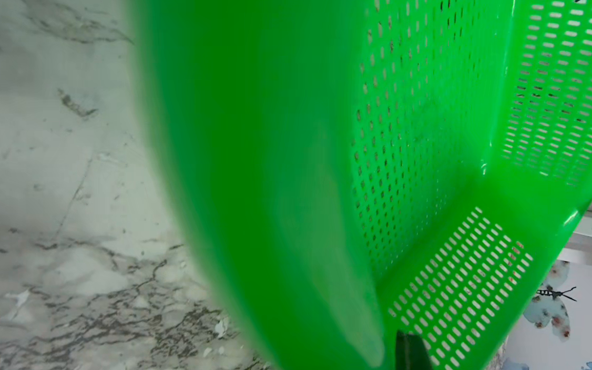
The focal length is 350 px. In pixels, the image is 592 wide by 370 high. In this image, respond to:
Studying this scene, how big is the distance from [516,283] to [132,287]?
0.757 feet

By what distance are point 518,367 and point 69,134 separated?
82.6cm

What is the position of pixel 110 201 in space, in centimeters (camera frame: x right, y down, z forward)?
(-7.7, 0.5, 17.3)

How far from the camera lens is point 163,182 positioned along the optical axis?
0.185 meters

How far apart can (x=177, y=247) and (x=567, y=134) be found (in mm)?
259

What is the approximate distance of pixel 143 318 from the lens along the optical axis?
192mm

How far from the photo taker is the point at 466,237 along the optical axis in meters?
0.251

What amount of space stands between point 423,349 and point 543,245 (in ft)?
0.741

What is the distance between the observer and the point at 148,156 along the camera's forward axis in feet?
0.585

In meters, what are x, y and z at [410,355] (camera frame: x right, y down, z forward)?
(0.026, 0.036, 0.080)

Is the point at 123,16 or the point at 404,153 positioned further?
the point at 404,153

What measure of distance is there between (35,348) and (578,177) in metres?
0.322

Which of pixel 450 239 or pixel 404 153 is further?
pixel 450 239

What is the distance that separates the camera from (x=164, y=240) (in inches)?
7.53

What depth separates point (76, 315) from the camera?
0.572 feet

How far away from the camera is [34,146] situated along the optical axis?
0.154m

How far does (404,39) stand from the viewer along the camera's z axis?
0.152 metres

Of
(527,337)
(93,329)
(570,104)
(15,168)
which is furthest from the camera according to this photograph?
(527,337)

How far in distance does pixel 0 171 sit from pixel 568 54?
288 millimetres

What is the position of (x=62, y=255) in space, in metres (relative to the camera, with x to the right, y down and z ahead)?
(-0.090, 0.025, 0.167)

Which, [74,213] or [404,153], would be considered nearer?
[74,213]

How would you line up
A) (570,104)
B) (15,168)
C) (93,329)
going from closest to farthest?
(15,168) < (93,329) < (570,104)

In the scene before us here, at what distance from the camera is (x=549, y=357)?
2.103 ft
